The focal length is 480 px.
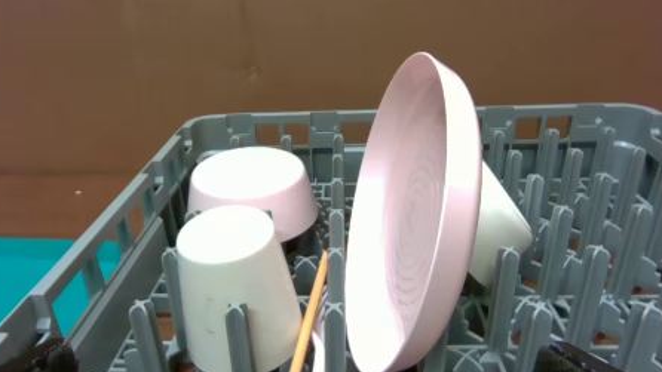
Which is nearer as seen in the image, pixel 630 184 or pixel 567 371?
pixel 567 371

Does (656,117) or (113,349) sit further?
(656,117)

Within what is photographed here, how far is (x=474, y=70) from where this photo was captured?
22.21 inches

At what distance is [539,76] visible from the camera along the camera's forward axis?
56.2 cm

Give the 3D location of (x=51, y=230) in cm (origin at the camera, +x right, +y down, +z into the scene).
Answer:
(-31.3, 5.0, 51.9)

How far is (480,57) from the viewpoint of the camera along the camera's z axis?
1.832ft

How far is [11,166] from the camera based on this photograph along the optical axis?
0.665m

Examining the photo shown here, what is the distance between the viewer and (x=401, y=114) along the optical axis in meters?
0.318

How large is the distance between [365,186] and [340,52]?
256 mm

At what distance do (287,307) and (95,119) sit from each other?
0.467m

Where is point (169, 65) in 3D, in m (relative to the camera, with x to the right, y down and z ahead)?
(-0.200, -0.149, 0.587)

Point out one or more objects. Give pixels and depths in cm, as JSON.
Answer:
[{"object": "chopstick", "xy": [303, 340], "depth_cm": 30.0}]

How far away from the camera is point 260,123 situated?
53.3 cm

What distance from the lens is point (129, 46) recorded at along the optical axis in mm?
580

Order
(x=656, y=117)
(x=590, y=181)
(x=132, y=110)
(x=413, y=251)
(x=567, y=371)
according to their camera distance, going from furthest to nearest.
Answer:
(x=132, y=110) > (x=590, y=181) > (x=656, y=117) > (x=413, y=251) > (x=567, y=371)

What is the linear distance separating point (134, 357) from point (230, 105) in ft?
1.179

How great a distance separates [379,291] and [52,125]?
536mm

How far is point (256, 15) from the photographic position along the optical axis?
556 mm
